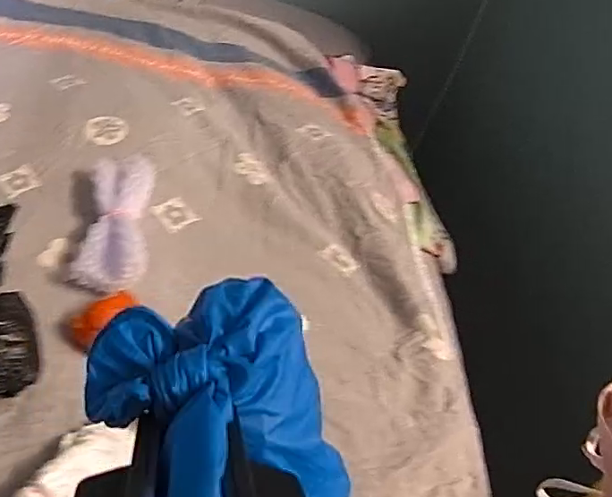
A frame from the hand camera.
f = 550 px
Q: between the spot at pixel 240,207 and the spot at pixel 122,235 which is further from camera
Reply in plain English.
A: Probably the spot at pixel 240,207.
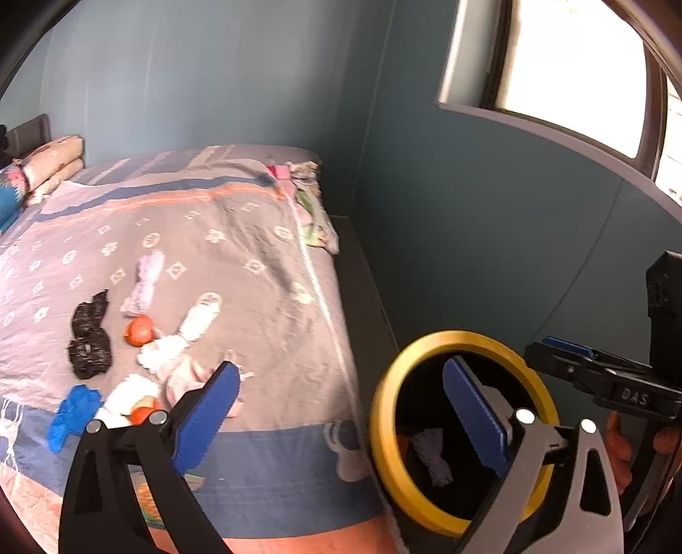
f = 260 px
Q: between the spot at pixel 357,233 and the spot at pixel 350,431 which is further from camera
Reply in plain English.
A: Probably the spot at pixel 357,233.
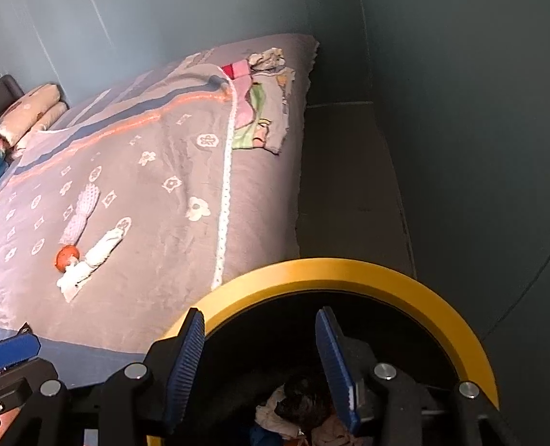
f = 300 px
Q: between the spot at pixel 202,211 and the spot at pixel 408,37 which is further from camera
Reply in plain English.
A: Probably the spot at pixel 408,37.
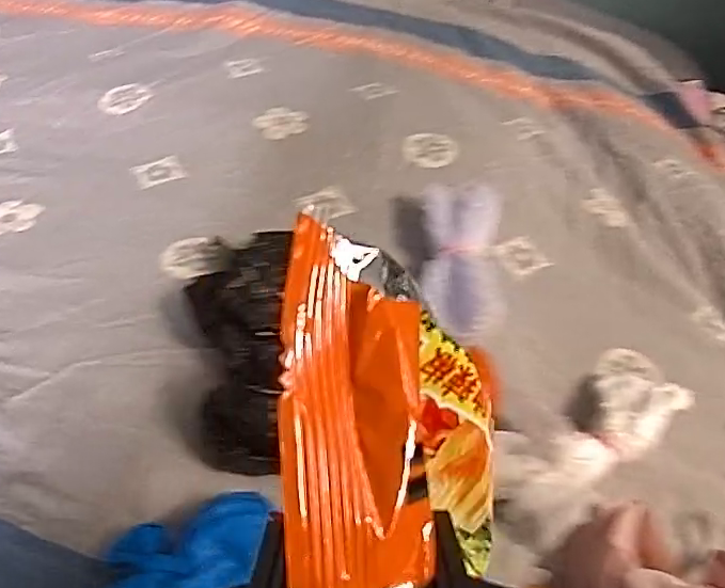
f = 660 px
Q: between the spot at pixel 412,530 and the spot at pixel 158,354 which is further from camera
Reply in plain English.
A: Probably the spot at pixel 158,354.
